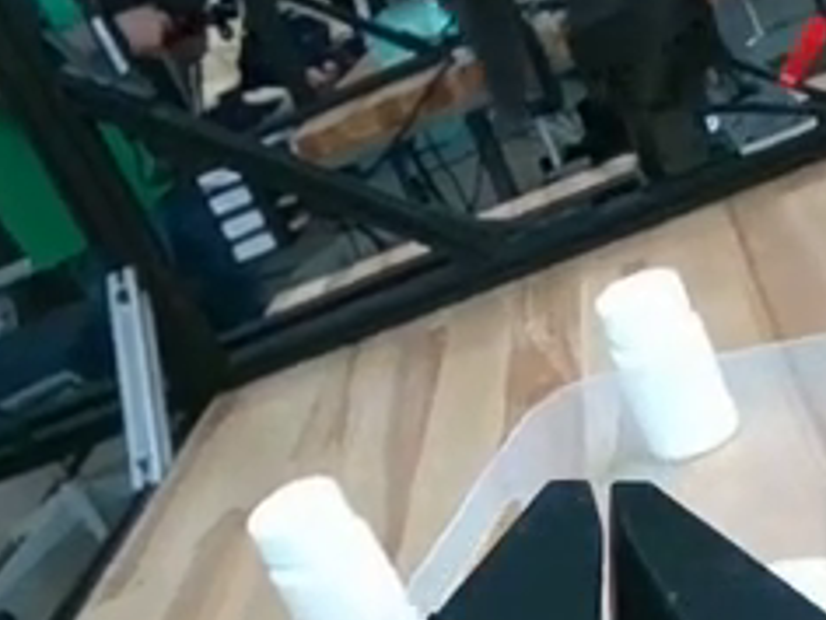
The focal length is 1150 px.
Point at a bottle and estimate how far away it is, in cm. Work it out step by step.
Pixel: (330, 569)
Edge pixels: (288, 605), (384, 548)
Apparent size = sqrt((384 - 288)**2 + (605 - 548)**2) = 112 px
Real size ~ 4.1 cm
Depth = focal length * real size / apparent size = 1150 * 4.1 / 112 = 42.1 cm
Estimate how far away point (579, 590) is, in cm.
8.0
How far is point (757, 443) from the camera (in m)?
0.45
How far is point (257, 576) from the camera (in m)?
0.54
